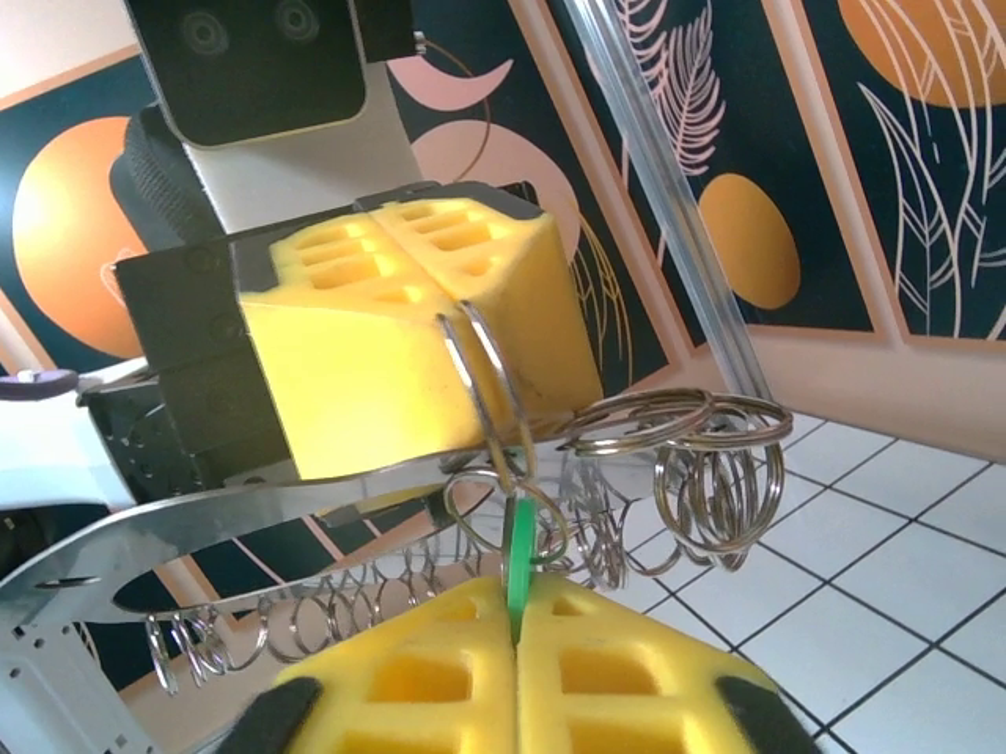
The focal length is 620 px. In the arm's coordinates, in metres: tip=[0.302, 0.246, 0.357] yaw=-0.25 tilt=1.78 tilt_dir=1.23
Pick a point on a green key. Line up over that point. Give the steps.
Green key: at (517, 570)
Spot straight below the gripper: (516, 612)
Error right in the image ≈ 0.005 m
Error up in the image ≈ -0.008 m, ignoring height (the point only appears above the landing spot because of the viewpoint)
Image right, in the arm's axes = (cos(yaw), sin(yaw)) = (cos(-0.25), sin(-0.25)) = (0.969, -0.247)
Image up, in the arm's axes = (-sin(yaw), cos(yaw)) = (0.247, 0.969)
Move = error right · image right + error up · image up = 0.005 · (0.969, -0.247) + (-0.008) · (0.247, 0.969) = (0.003, -0.009) m
Target = tip + move = (0.302, 0.246) + (0.003, -0.009) = (0.305, 0.237) m
Distance to move = √(0.003² + (-0.009)²) = 0.009 m
Already lined up (within 0.02 m)? 0.009 < 0.02, so yes
